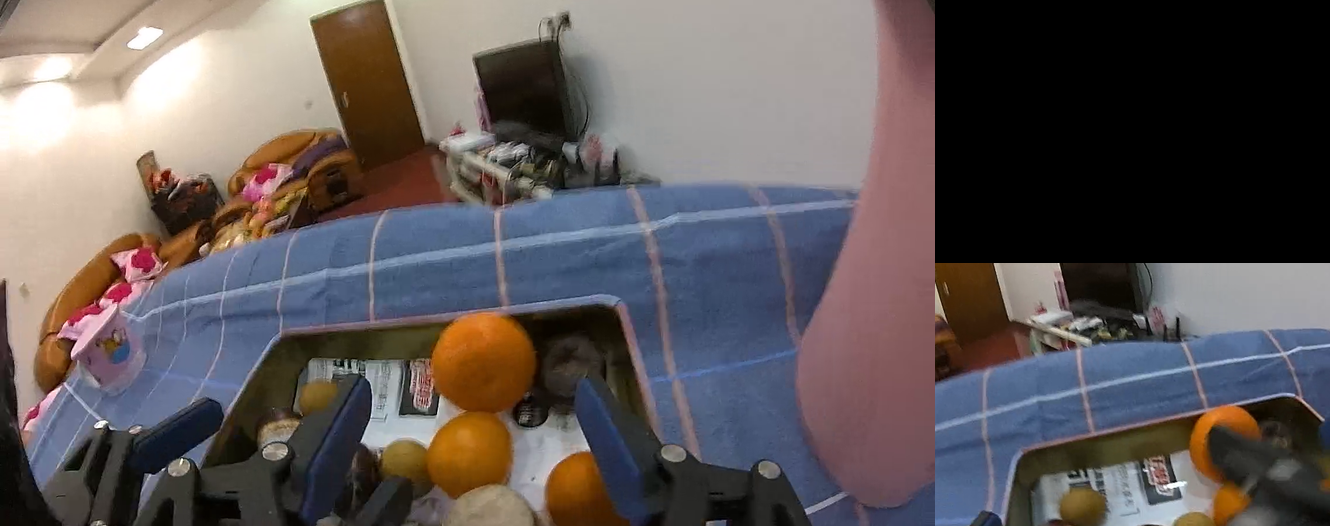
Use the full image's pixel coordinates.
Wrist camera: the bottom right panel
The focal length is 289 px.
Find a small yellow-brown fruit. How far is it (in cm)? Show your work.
Position in the image: (1082, 507)
Edge pixels: (1062, 497), (1105, 518)
Span in pixels = sqrt((1105 - 1062)^2 + (518 - 497)^2) = 48 px
Actual span: about 2.9 cm
Distance from the camera = focal length * actual span / span in pixels = 289 * 2.9 / 48 = 17.5 cm
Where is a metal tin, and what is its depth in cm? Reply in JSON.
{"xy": [1016, 487], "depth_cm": 16.2}
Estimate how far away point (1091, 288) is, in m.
1.61
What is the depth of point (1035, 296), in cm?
286.3
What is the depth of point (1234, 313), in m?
1.09
